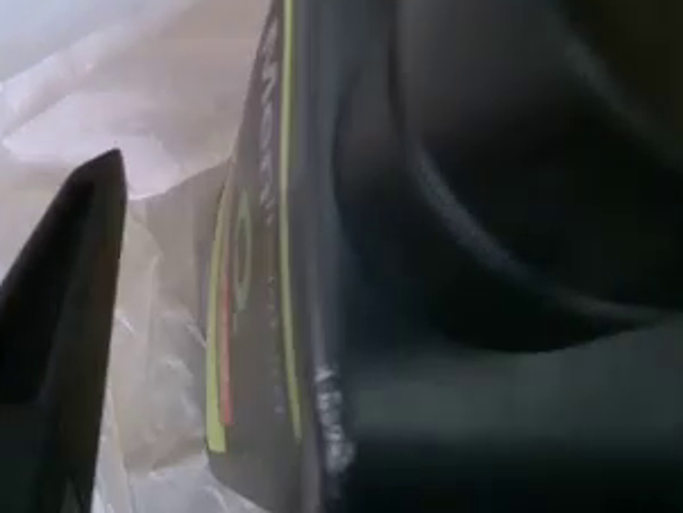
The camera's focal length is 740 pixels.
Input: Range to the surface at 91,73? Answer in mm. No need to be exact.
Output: ~129 mm.
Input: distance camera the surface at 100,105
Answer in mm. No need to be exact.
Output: ~130 mm.
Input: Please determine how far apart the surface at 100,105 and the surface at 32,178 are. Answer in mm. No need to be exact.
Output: ~18 mm.
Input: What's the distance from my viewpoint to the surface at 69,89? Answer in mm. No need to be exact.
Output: ~128 mm.
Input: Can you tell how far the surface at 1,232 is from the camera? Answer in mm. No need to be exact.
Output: ~122 mm.
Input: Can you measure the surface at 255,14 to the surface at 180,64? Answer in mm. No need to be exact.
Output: ~18 mm.
